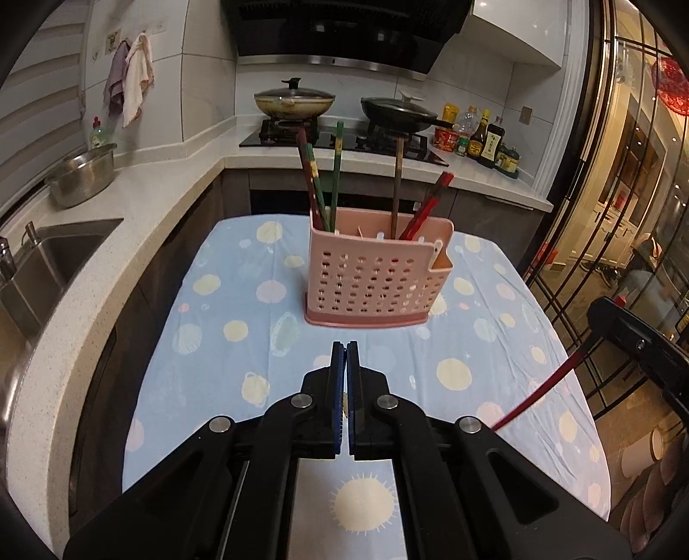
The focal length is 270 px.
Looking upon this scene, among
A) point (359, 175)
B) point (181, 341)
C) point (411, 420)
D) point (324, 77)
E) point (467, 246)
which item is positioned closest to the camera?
point (411, 420)

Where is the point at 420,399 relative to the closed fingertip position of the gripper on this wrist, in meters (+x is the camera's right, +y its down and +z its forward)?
(0.091, 0.112, 0.159)

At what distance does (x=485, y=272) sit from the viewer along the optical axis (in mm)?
511

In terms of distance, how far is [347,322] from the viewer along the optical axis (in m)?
0.36

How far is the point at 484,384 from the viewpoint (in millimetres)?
311

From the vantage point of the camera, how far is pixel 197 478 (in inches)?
1.70

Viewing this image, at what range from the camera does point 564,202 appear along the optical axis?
86.7 cm

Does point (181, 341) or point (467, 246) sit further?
point (467, 246)

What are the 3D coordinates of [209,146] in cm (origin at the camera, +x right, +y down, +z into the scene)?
(-48.1, -47.0, 76.4)

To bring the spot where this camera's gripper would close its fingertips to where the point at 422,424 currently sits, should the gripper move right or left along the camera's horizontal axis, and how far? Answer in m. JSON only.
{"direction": "right", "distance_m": 0.023}

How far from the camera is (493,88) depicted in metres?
1.01

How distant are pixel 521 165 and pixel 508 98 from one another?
448mm

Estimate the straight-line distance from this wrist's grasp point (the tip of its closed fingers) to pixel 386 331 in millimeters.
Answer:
245

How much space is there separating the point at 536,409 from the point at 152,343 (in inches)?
25.91

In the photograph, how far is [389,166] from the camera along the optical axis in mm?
764

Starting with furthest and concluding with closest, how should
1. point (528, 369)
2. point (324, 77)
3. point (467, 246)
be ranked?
point (324, 77)
point (467, 246)
point (528, 369)

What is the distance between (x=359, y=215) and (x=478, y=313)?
271 mm

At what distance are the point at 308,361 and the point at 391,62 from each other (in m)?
1.26

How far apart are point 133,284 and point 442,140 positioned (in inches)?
51.11

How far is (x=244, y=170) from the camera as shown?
0.73 m

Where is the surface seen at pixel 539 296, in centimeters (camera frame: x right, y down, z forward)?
(96.4, 8.4, 105.6)

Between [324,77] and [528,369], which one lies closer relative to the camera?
[528,369]

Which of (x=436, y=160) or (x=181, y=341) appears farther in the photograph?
(x=436, y=160)

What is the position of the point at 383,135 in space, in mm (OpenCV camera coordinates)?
(156, -593, 967)

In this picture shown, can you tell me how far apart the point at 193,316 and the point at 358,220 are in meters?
0.26

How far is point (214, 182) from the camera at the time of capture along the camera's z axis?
674 mm

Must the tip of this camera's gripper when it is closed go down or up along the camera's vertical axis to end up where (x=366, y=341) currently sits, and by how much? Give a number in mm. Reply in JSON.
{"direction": "down", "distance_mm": 48}
